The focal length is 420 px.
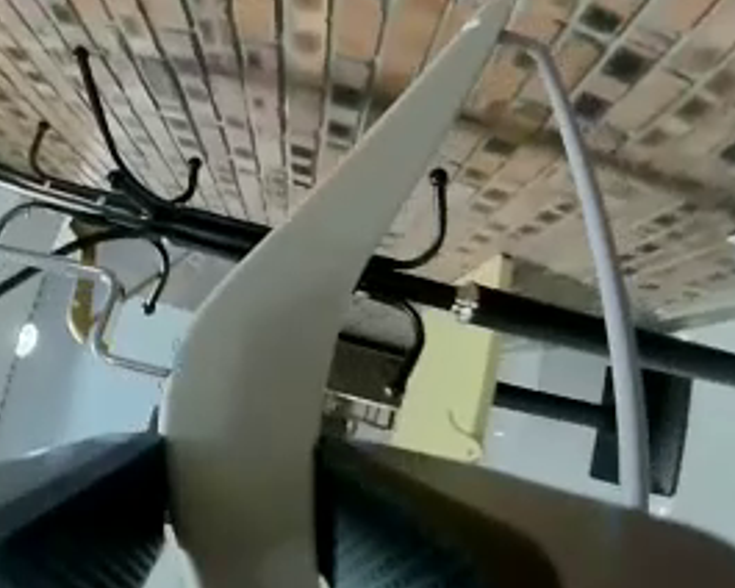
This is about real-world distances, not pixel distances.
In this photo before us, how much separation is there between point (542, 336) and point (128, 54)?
703mm

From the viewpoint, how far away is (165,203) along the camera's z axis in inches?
17.87

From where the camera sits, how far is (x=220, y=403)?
3.89 inches

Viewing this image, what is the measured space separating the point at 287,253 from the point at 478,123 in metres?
0.550

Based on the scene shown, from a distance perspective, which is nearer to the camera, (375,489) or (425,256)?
(375,489)

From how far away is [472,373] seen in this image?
1.055 m

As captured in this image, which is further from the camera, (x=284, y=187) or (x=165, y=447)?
(x=284, y=187)

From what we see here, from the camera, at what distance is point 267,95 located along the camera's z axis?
580 mm

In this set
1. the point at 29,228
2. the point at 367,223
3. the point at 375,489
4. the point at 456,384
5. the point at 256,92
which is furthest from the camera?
the point at 29,228

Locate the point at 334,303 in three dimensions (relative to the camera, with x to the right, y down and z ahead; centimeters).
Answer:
(-0.8, 0.3, 10.7)

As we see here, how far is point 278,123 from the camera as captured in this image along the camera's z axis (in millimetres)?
656

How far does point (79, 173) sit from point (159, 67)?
80.3 cm

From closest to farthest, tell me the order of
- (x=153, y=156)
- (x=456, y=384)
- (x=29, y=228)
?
(x=153, y=156), (x=456, y=384), (x=29, y=228)

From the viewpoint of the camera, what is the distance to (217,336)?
0.325 ft

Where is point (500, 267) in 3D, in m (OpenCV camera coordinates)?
(0.328, -0.060, 1.066)

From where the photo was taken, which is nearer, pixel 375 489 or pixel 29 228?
pixel 375 489

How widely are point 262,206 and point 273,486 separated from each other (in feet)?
3.407

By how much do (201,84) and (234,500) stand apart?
0.642m

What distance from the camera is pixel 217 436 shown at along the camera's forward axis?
0.098 meters

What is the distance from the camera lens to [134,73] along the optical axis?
0.547 m

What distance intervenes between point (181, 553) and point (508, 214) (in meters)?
0.840

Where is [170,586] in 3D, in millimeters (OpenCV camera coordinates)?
(-1058, 1834, 2142)

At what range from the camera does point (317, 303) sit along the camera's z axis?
10.6cm
